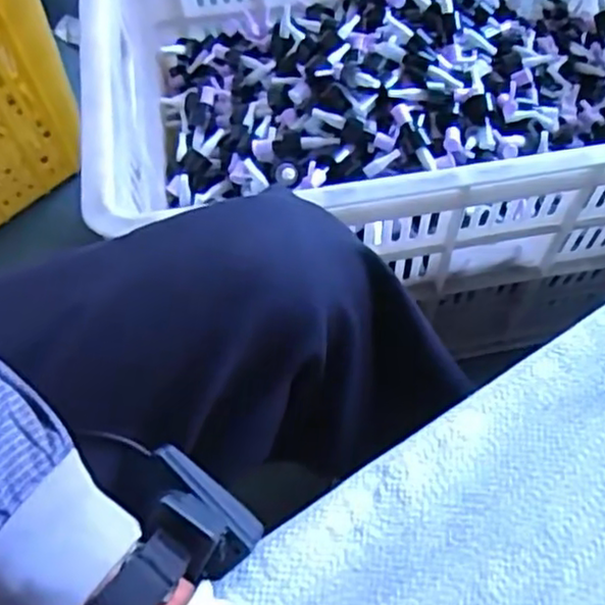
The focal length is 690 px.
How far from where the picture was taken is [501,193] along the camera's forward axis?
54.3 cm

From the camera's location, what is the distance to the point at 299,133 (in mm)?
724

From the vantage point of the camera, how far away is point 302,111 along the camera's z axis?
0.738 metres

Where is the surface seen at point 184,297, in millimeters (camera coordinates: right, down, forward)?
(-65, -4, 400)

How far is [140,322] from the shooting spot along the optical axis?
400 millimetres

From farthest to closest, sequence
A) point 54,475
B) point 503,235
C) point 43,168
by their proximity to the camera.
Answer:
point 43,168 > point 503,235 > point 54,475

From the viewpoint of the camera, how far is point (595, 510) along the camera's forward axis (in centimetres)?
38.4

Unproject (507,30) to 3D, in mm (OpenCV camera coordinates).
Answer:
(242, -322, 772)

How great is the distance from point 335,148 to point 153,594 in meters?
0.483

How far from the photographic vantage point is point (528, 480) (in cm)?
39.5

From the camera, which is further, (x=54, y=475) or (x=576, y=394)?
(x=576, y=394)

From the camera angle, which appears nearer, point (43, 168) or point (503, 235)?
point (503, 235)

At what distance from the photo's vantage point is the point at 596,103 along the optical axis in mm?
828

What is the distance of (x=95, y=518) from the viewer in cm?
33.5

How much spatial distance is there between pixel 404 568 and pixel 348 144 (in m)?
0.442

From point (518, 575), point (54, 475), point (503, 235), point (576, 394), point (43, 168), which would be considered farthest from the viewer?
point (43, 168)

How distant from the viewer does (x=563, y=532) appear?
0.380 metres

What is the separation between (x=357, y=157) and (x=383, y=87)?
0.077 metres

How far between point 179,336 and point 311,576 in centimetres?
14.7

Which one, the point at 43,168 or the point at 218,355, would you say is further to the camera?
the point at 43,168

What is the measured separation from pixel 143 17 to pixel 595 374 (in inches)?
28.14

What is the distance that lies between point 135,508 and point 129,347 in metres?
0.085

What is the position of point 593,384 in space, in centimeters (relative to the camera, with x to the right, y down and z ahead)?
(18.0, 5.0, 41.7)
